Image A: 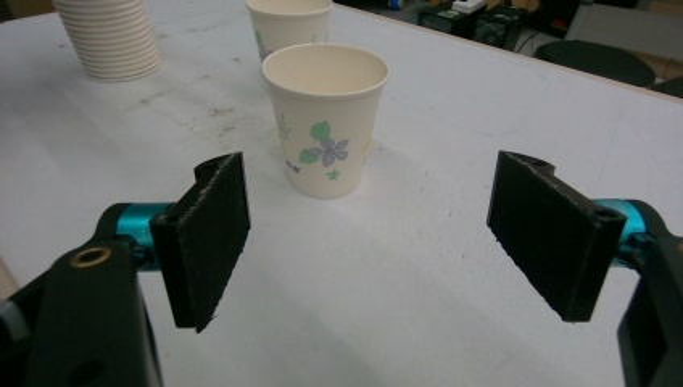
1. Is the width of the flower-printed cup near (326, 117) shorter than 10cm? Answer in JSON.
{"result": true}
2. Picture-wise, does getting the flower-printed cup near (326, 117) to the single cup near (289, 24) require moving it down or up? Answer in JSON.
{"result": "up"}
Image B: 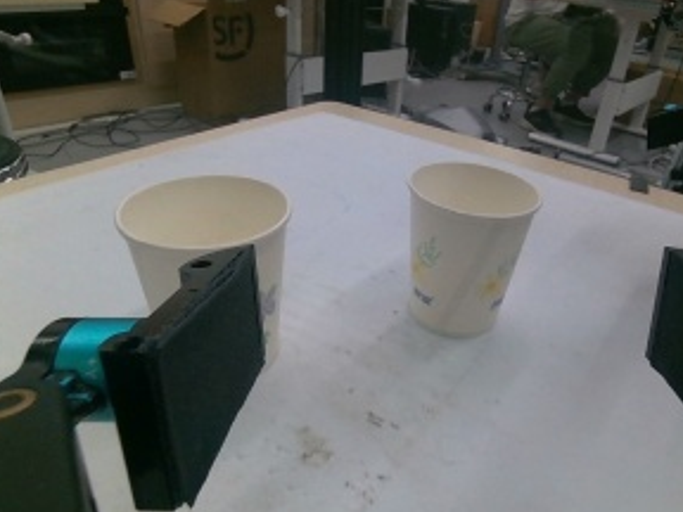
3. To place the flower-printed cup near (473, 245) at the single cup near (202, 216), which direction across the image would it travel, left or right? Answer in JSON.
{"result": "left"}
